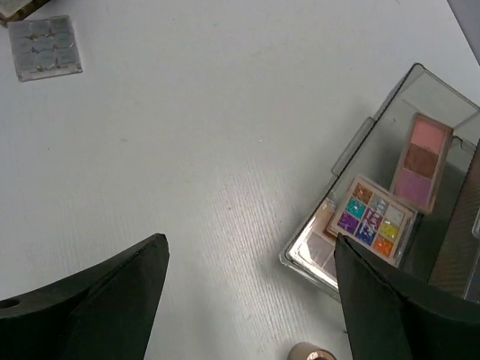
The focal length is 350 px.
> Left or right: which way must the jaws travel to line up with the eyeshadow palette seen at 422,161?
right
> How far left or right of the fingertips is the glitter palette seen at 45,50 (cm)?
left: 24.6
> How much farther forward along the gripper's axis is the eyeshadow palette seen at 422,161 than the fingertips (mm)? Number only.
187
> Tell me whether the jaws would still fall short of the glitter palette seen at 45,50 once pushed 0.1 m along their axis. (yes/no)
Yes
